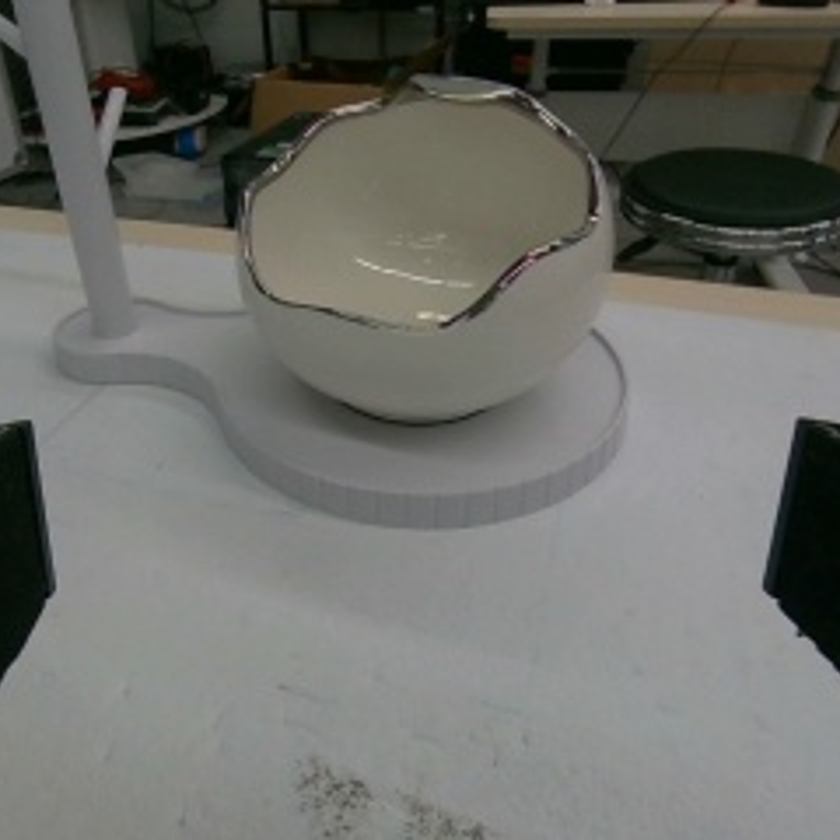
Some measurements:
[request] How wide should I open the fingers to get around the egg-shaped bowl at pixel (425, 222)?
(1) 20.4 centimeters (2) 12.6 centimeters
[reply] 2
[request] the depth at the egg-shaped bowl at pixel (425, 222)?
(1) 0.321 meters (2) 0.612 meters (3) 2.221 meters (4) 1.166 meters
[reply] 1
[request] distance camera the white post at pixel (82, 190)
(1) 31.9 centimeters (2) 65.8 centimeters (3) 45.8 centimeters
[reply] 1
